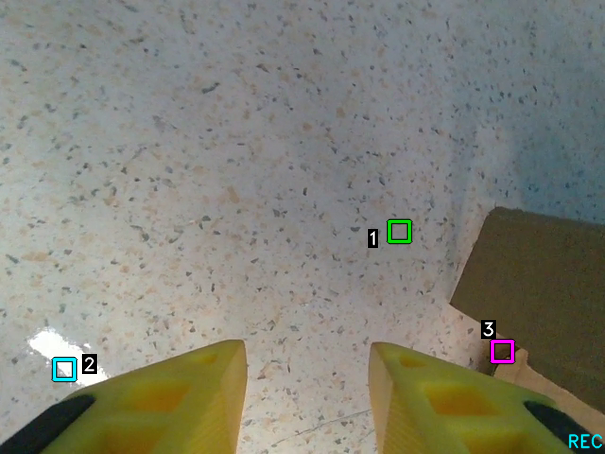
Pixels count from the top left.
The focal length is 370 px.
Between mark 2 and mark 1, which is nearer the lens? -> mark 2
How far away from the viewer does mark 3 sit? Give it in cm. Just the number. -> 18.6
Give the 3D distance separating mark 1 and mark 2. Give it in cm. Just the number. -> 14.9
